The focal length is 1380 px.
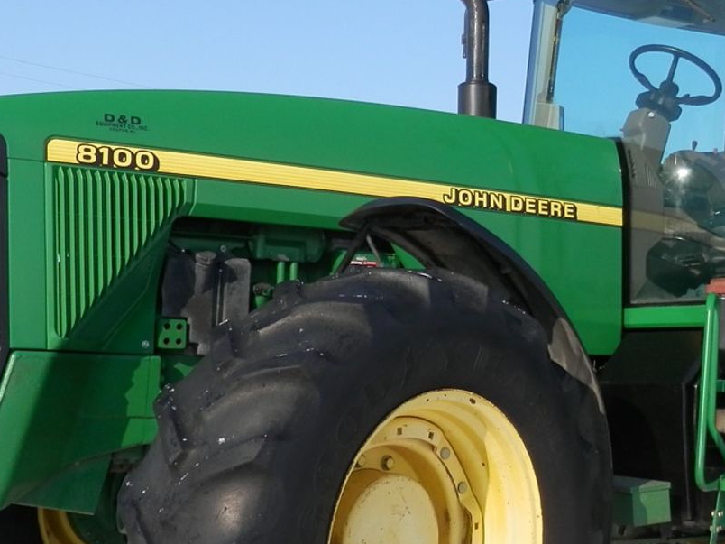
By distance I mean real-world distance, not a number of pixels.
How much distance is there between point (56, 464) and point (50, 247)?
0.51 meters

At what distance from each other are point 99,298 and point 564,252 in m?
1.40

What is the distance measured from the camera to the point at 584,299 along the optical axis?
407 centimetres

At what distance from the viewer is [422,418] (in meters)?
3.11

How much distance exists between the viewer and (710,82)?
421 cm

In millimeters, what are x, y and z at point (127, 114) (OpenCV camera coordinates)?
(-584, -395, 3497)

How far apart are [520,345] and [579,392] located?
0.74ft

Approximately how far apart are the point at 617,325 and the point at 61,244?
1710 mm

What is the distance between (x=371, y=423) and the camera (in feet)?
9.40

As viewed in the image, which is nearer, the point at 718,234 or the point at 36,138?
the point at 36,138

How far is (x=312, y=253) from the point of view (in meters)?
3.72

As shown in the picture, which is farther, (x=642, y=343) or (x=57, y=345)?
(x=642, y=343)

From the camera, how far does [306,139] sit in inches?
144

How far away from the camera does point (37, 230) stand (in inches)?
130

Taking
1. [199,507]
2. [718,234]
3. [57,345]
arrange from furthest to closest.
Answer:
[718,234]
[57,345]
[199,507]

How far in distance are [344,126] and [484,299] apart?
0.83 meters

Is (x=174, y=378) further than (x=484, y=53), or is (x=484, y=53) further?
(x=484, y=53)

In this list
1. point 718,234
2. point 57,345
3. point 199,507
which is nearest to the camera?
point 199,507

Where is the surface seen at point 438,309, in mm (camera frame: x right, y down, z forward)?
(166, 82, 3004)

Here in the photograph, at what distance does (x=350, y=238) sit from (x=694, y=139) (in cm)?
120

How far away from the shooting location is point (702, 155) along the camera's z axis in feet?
13.7

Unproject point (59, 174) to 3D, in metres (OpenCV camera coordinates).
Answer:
(-0.72, -0.23, 3.35)

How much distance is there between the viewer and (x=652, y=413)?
4.04 metres
